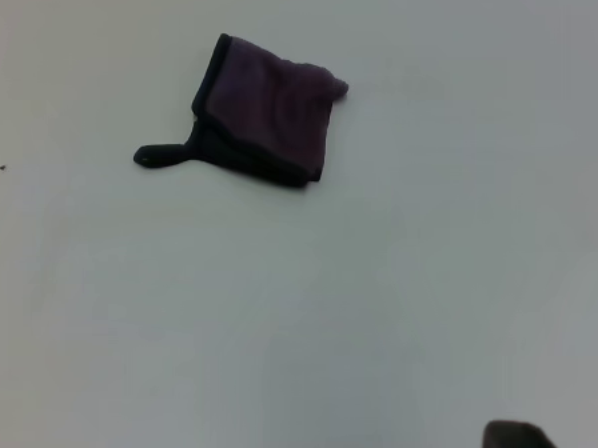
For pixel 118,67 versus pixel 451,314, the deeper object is pixel 118,67.
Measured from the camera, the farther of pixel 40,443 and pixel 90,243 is pixel 90,243.
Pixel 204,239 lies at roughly 55 centimeters from the camera.
